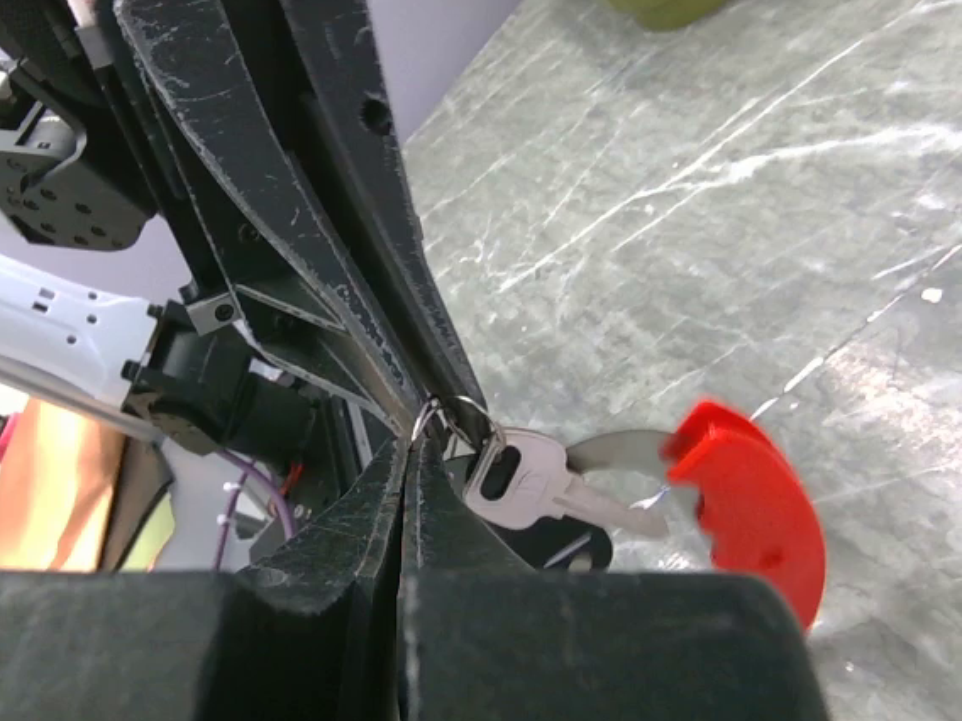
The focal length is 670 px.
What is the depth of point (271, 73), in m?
0.156
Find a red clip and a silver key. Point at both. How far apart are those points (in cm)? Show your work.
Red clip: at (756, 511), depth ~ 17.7 cm
Silver key: at (542, 489), depth ~ 16.2 cm
Offset in the image plane ~ 6.0 cm
Depth offset = 17.7 - 16.2 = 1.5 cm
Distance = sqrt(offset in the image plane**2 + depth offset**2) = sqrt(6.0**2 + 1.5**2) = 6.2 cm
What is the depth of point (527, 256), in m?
0.440
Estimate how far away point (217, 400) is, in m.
0.455
